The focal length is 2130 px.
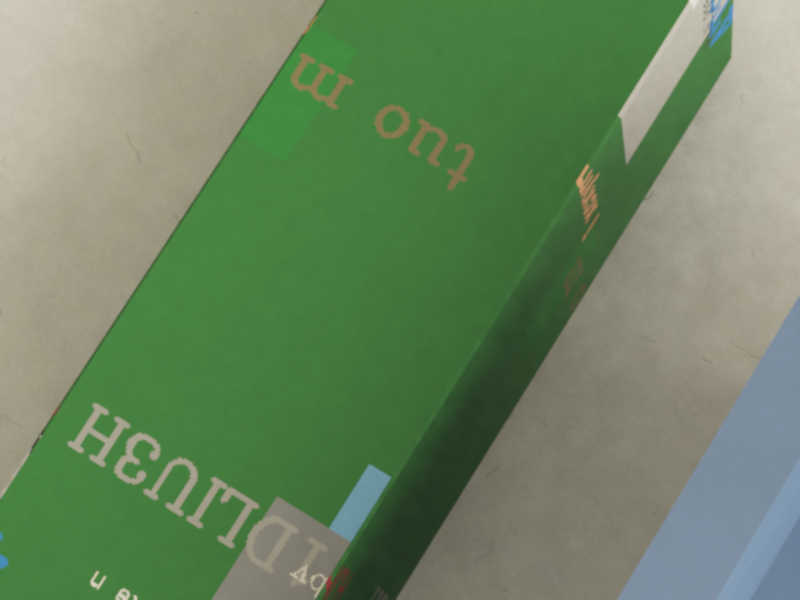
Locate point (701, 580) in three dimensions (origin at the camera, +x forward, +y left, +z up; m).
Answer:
(0.346, -0.049, -0.046)

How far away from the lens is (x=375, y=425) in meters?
0.412

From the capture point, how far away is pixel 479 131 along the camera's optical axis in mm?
424

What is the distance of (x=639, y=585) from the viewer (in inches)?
13.66

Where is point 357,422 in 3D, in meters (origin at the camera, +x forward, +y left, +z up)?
(0.412, 0.008, -0.024)

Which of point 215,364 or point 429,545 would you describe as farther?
point 429,545

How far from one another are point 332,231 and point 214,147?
9.1 cm

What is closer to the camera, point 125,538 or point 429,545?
point 125,538

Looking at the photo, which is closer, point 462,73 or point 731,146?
point 462,73

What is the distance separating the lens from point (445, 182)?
42.2 cm

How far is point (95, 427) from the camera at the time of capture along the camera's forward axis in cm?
41.9

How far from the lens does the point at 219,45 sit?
0.512 m

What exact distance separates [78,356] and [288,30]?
9.3 cm

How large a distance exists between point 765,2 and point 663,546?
18.9cm

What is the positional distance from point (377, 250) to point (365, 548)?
0.192 feet

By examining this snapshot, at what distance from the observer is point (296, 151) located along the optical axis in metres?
0.428

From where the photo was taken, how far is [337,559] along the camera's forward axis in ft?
1.332

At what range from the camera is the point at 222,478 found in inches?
16.26

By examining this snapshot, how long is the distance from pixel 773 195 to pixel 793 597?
3.61 inches

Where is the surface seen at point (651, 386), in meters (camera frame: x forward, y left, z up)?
(0.477, -0.056, -0.019)

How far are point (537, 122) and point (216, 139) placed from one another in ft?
0.360
